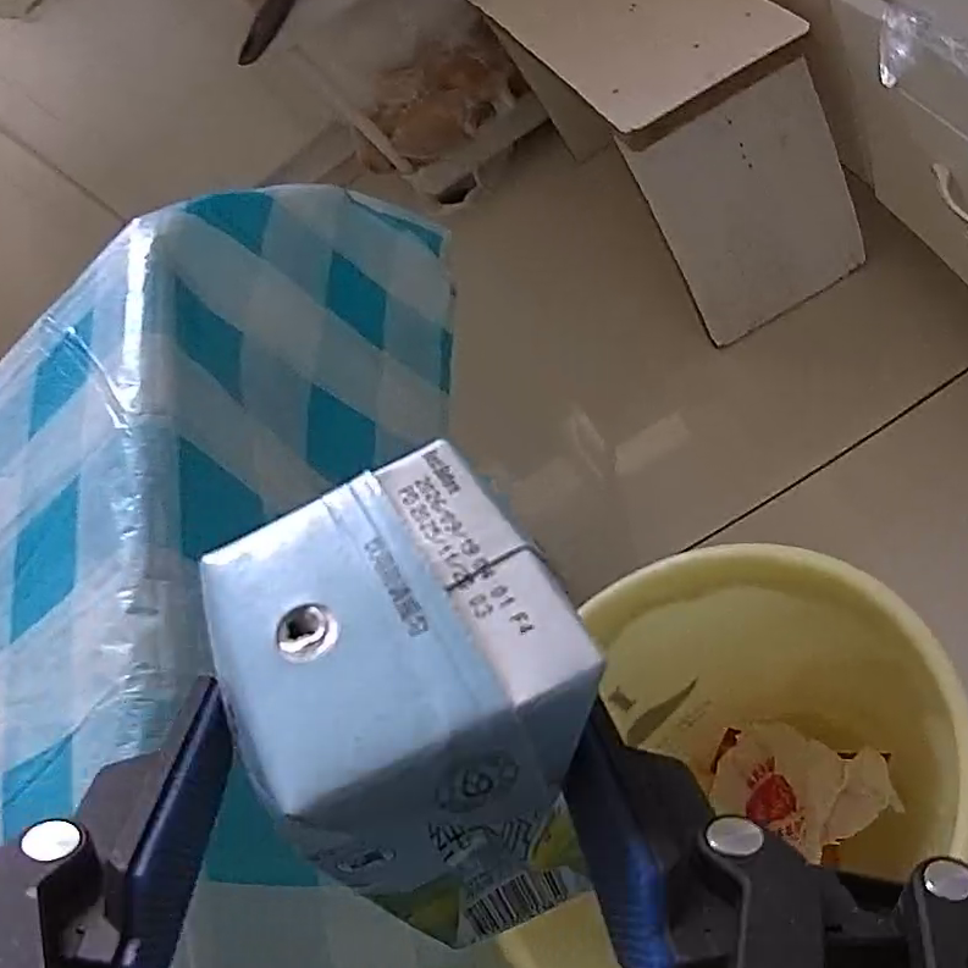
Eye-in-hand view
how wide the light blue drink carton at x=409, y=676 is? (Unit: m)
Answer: about 0.043 meters
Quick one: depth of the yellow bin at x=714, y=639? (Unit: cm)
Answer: about 35.2 centimeters
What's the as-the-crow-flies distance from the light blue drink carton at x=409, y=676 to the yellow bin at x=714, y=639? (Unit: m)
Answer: about 0.313 meters
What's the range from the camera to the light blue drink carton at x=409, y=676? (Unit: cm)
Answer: about 8.6 centimeters
